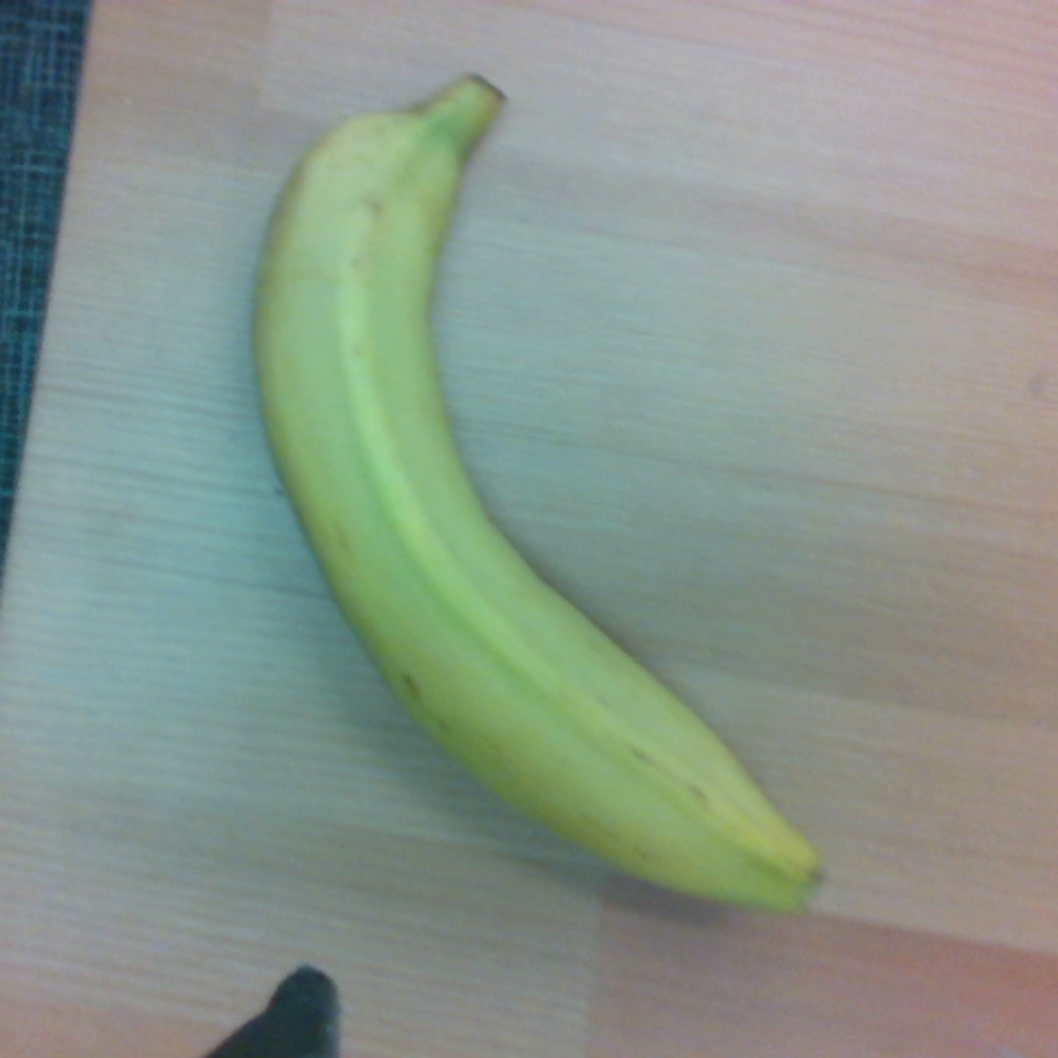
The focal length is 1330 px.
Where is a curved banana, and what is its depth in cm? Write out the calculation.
Location: (455, 574)
Endpoints: (328, 135), (634, 874)
Apparent span = sqrt((634 - 328)^2 + (874 - 135)^2) = 800 px
Real span: about 15.3 cm
Depth = focal length * real span / apparent span = 1330 * 15.3 / 800 = 25.4 cm
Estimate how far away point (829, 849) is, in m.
0.273
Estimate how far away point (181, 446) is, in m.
0.283
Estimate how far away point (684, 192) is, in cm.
28.5
